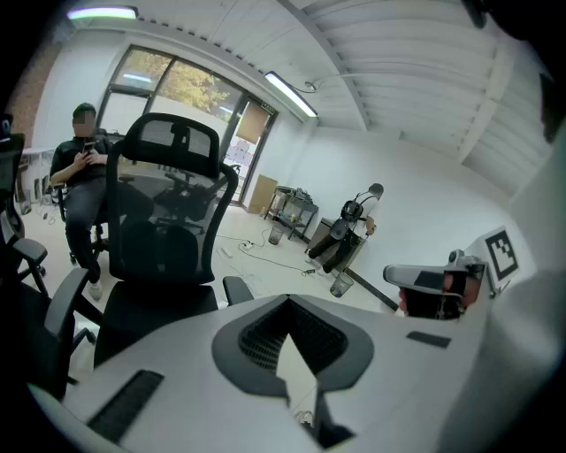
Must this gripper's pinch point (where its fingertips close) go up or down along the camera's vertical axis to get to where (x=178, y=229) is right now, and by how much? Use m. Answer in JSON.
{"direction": "up", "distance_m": 0.052}

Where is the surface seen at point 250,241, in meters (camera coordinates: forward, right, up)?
(2.016, -0.536, -0.198)

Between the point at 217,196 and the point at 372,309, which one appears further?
the point at 372,309

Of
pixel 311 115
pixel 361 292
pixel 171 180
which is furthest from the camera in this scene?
pixel 311 115

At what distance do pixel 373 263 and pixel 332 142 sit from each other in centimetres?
265.9

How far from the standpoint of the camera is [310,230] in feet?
9.658

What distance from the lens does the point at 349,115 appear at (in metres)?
2.071

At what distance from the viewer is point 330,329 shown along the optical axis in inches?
2.37

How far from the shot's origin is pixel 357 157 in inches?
89.48

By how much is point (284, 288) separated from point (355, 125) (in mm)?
3322

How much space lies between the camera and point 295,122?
9.456 ft

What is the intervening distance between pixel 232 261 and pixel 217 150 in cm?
132.0

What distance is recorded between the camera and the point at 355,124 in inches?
86.98

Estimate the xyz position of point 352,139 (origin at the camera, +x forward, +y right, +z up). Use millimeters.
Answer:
(2320, 1398, 1883)

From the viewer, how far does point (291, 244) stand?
8.398ft

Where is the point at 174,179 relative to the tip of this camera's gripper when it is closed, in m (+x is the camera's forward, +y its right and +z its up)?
(0.236, -0.368, 0.216)

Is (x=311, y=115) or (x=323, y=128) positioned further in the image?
(x=323, y=128)

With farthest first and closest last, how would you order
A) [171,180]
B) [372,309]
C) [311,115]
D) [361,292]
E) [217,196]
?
[311,115] > [361,292] > [372,309] > [217,196] > [171,180]

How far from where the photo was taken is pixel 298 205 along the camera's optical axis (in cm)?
268.9

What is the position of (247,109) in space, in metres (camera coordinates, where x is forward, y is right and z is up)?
(2.332, -0.855, 2.679)

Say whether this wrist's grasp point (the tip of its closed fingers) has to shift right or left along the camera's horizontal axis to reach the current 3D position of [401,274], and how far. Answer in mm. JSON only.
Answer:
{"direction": "right", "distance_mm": 133}

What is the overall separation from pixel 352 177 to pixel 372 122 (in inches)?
49.23

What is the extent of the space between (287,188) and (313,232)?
3.570 feet

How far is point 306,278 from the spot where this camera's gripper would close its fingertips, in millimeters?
1797

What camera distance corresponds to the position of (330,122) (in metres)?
2.633

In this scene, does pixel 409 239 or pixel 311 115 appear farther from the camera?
pixel 311 115

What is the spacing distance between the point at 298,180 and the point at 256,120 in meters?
1.770
